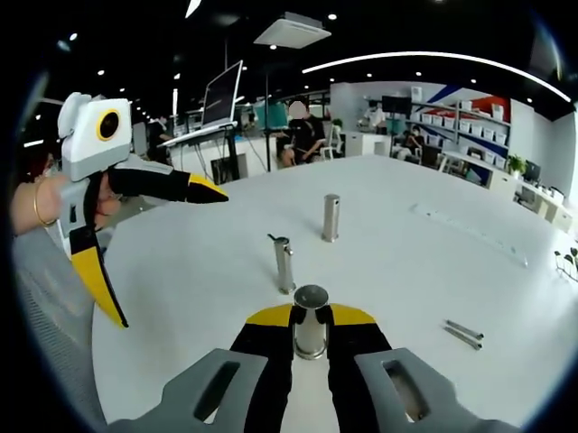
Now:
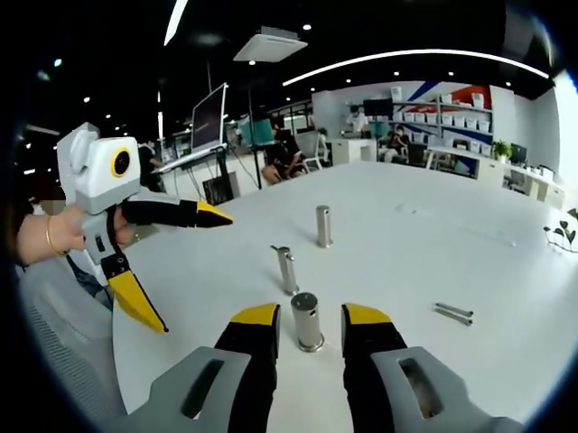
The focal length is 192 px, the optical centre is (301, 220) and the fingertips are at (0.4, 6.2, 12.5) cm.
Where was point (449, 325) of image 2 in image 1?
[458, 347]
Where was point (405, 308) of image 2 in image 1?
[414, 322]
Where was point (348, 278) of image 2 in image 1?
[352, 279]
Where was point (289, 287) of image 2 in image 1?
[285, 284]
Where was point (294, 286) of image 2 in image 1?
[291, 283]
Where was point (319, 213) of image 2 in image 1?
[328, 202]
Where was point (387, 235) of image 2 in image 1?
[399, 237]
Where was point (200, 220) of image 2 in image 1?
[192, 194]
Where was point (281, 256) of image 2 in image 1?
[278, 248]
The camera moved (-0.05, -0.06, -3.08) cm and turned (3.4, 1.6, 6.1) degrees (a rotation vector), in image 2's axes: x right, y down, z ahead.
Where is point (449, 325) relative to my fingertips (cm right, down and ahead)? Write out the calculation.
In image 1: (458, 347)
Lens distortion: too large to triangulate
Depth by eye ≈ 13.2 cm
Right of the camera ≈ 15.4 cm
Down from the camera ≈ 11.0 cm
From the fingertips = (right, down, depth) - fingertips = (15.4, 11.0, 13.2) - (0.4, 6.2, 12.5) = (15.0, 4.8, 0.7) cm
Would closing now pinch that exact spot? no
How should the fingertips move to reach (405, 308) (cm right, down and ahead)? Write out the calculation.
In image 1: (414, 322)
Lens distortion: too large to triangulate
Depth by eye ≈ 17.1 cm
Right of the camera ≈ 11.4 cm
Down from the camera ≈ 9.5 cm
From the fingertips = (right, down, depth) - fingertips = (11.4, 9.5, 17.1) - (0.4, 6.2, 12.5) = (11.0, 3.3, 4.6) cm
Would closing now pinch that exact spot? no
